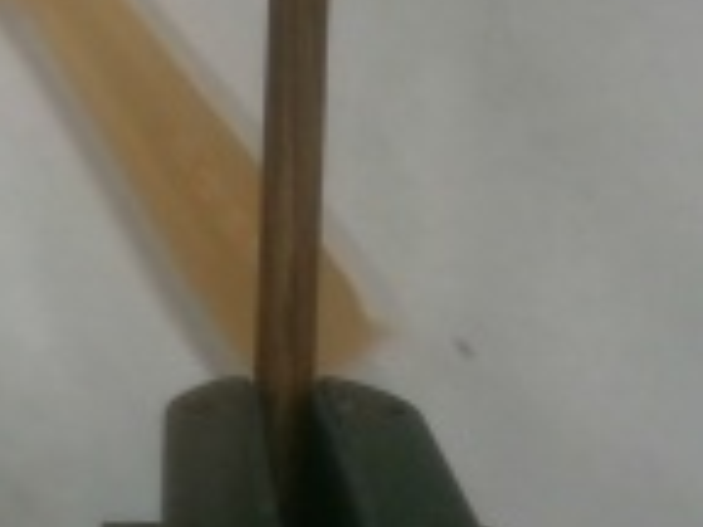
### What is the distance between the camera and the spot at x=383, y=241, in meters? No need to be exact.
Approximately 0.16 m.

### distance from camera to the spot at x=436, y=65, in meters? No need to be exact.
Approximately 0.16 m.

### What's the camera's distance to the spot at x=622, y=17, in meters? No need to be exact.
Approximately 0.17 m.

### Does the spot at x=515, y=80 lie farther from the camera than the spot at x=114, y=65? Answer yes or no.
Yes.

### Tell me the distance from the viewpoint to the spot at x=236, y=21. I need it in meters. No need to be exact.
Approximately 0.16 m.

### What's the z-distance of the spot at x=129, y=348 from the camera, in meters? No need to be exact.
Approximately 0.15 m.

